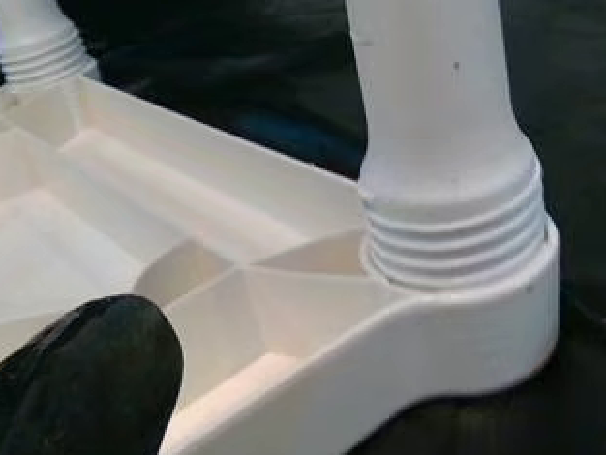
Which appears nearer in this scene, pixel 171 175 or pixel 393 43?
pixel 393 43

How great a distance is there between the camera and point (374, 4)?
171 millimetres

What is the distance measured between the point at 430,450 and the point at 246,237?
0.395 ft

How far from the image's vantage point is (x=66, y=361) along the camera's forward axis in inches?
3.12

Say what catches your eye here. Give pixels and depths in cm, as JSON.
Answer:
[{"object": "threaded socket", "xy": [461, 262], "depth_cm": 18.7}]

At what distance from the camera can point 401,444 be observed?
19.9 cm

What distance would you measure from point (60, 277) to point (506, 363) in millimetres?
171

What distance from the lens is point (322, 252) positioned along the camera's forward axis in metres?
0.221

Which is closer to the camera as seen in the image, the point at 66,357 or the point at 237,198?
the point at 66,357

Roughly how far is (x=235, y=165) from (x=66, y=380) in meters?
0.230

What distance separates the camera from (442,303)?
0.190 metres

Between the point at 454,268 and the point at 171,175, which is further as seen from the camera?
the point at 171,175

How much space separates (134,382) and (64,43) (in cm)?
38.3

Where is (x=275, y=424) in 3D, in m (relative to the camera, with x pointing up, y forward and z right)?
(-0.043, 0.174, -0.006)

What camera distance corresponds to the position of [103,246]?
307 millimetres

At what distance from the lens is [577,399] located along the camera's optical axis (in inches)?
7.85

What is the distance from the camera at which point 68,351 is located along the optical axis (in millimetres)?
81

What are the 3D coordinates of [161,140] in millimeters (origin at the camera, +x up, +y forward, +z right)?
(40, 361, -65)
